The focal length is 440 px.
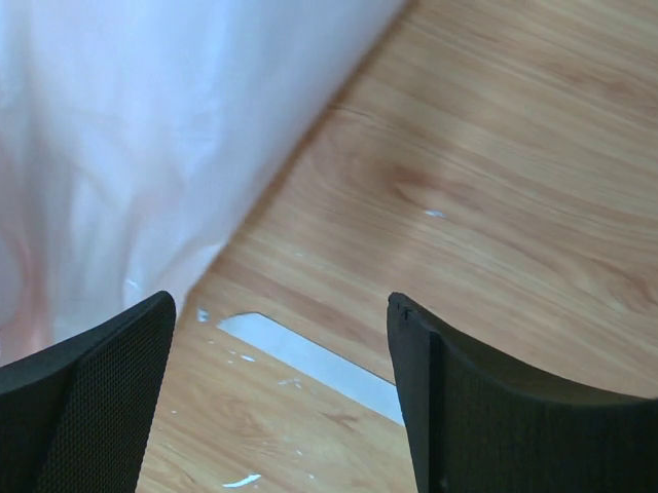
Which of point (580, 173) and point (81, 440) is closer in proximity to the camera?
point (81, 440)

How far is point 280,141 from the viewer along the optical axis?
0.802 ft

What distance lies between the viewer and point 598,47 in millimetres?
210

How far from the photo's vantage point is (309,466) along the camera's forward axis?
0.310 metres

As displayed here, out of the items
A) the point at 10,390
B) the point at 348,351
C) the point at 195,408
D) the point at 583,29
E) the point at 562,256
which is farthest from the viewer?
the point at 195,408

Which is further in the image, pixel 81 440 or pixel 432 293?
pixel 432 293

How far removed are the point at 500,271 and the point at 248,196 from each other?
147 millimetres

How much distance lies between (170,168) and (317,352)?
14.6 centimetres

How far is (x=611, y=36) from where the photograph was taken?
20.8 cm

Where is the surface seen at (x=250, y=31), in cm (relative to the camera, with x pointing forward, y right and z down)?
(22.8, -4.1, -11.3)

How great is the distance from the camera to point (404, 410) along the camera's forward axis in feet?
0.420

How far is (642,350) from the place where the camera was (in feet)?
0.820

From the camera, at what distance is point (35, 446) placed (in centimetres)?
6.7

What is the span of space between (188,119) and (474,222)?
0.169 m

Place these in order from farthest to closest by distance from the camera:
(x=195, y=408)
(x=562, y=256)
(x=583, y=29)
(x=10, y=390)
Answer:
(x=195, y=408) → (x=562, y=256) → (x=583, y=29) → (x=10, y=390)

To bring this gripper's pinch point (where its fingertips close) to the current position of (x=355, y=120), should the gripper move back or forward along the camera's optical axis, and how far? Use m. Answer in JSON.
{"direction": "forward", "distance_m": 0.087}

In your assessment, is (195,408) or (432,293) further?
(195,408)

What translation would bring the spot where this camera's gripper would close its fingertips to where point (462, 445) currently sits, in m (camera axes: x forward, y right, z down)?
(-0.065, 0.041, 0.018)

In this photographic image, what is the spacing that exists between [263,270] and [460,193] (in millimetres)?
122

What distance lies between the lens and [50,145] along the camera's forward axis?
10.51 inches

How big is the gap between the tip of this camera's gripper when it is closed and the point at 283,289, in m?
0.125

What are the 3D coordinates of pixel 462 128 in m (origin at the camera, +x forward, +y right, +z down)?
(0.229, 0.067, -0.060)

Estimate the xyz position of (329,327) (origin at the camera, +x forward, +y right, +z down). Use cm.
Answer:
(27.5, 0.0, 5.0)

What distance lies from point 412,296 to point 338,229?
2.28 inches

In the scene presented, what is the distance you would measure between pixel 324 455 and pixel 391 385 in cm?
7.5

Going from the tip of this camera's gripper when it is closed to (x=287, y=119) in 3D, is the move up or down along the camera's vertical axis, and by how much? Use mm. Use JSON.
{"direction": "up", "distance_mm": 88}

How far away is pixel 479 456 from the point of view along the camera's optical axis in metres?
0.076
